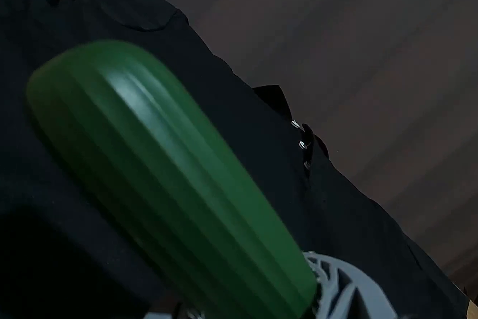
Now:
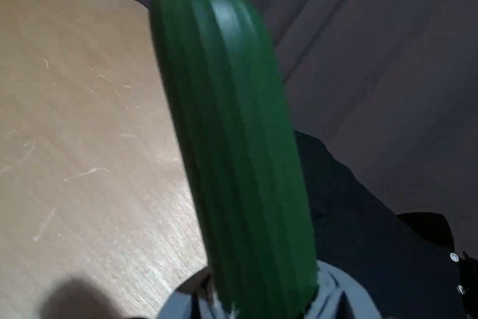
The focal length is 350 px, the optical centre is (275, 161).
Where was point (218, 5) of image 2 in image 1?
moved
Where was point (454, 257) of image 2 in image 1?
[295, 125]
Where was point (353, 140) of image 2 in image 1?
[216, 38]
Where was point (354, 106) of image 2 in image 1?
out of view
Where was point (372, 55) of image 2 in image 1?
out of view
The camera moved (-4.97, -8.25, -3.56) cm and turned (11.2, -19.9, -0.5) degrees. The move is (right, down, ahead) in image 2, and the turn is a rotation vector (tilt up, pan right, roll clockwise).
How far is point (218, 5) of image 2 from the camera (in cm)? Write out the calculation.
Match in image 1: it moved, so can't triangulate
Depth ≈ 7.8 cm
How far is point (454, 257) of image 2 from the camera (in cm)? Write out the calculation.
Match in image 1: (295, 125)
Lens distortion: too large to triangulate
Depth ≈ 40.5 cm
